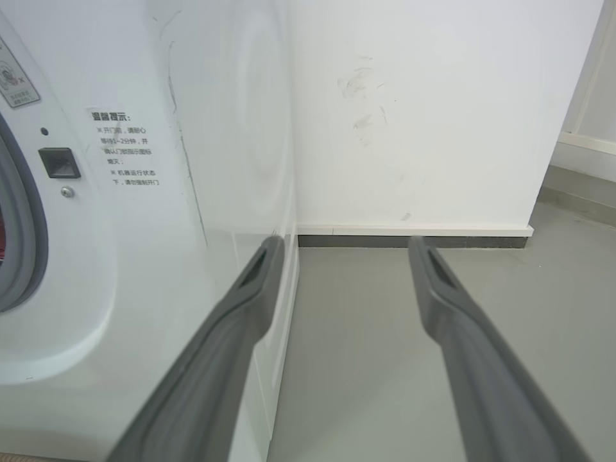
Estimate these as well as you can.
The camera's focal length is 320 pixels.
Please tell me the depth of the grey seal near 35,244 as seen from the camera. (Unit: mm)
279 millimeters
What distance separates pixel 33,148 from the camera? (Unit: mm)
234 millimeters
Pixel 501,354 vs pixel 554,119: is the first one farther from the camera?
no
Measure the straight-line distance from the grey seal near 35,244 to pixel 501,354. (Unit: mm)
343 millimeters
How far is pixel 495,194 from where the picture was taken? (Unit: mm)
837 millimeters
How far away from the viewer does pixel 212,399 sit? (Unit: mm)
64 millimeters
Could you estimate how far pixel 63,415 is from the camera? (Unit: mm)
397 millimeters
Please compute the straight-line distance between pixel 212,399 and pixel 554,119. (Unit: mm)
963 millimeters
